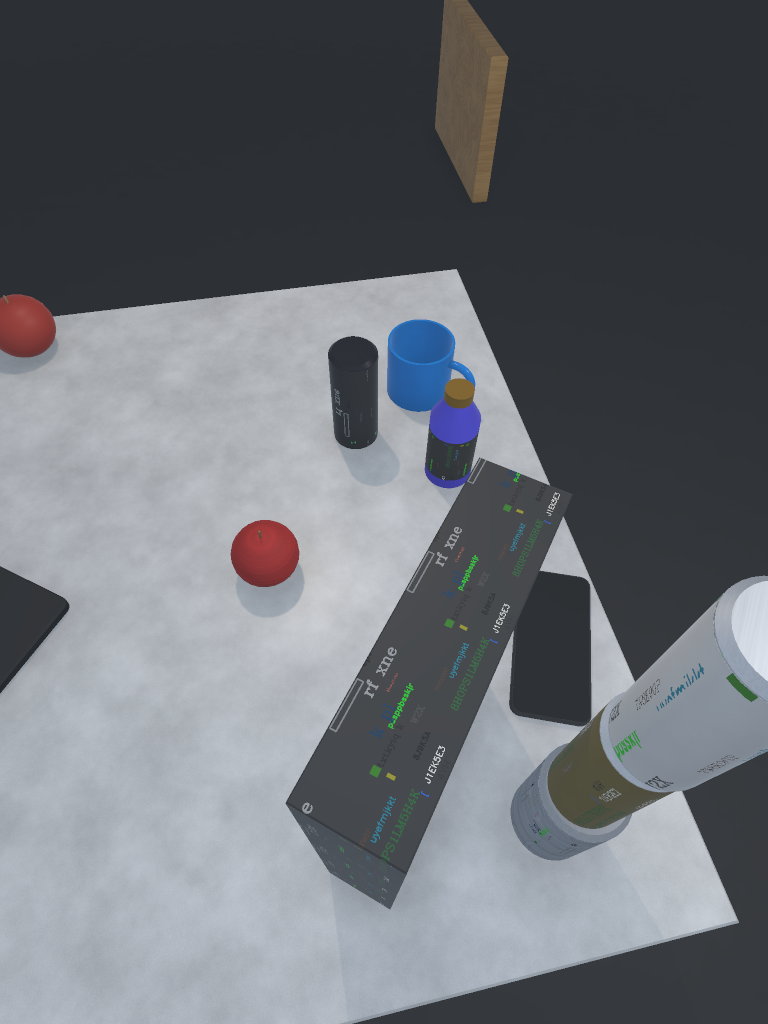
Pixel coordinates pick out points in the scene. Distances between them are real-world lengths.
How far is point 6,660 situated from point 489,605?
51.2cm

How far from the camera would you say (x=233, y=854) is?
529mm

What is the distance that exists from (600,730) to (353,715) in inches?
5.65

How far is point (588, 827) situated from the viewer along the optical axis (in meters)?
0.425

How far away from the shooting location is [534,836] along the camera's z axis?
1.617ft

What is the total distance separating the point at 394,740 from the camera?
0.277 metres

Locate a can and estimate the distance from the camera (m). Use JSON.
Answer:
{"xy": [700, 697], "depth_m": 0.243}

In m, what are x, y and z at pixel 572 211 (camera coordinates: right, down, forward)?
(0.657, -1.047, 2.233)

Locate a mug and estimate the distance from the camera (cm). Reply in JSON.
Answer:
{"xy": [421, 378], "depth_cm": 75.9}

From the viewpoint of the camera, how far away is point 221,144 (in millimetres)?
2459

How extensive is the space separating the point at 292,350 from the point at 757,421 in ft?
4.547

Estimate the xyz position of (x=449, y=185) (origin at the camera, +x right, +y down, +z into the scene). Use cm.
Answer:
(23.7, -118.1, 231.7)

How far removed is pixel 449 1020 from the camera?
99.1cm

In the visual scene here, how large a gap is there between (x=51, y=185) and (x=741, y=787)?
2725 millimetres

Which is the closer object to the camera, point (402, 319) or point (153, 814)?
point (153, 814)

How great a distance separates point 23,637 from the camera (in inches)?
24.41

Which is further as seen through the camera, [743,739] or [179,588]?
[179,588]

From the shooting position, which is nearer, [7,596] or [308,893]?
[308,893]

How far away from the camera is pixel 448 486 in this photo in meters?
0.738
